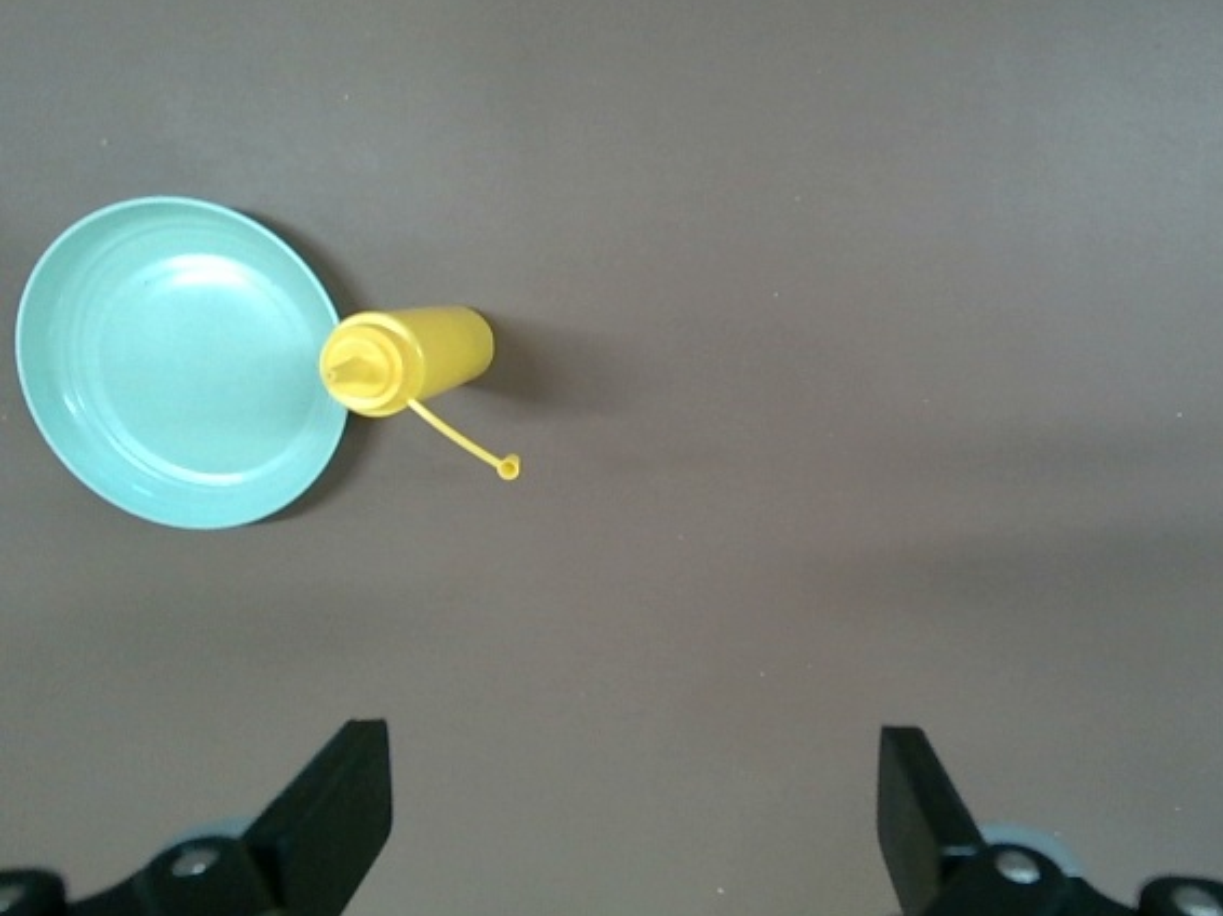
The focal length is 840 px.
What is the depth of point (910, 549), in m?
0.54
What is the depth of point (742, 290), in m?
0.51
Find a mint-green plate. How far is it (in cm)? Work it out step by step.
Position in the image: (176, 327)
Edges: (167, 197), (191, 528)
Apparent span = sqrt((191 - 167)**2 + (528 - 197)**2) = 332 px
Real span ~ 20.0 cm
Distance from the camera = focal length * real span / apparent span = 840 * 20.0 / 332 = 50.6 cm
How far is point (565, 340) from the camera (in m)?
0.52
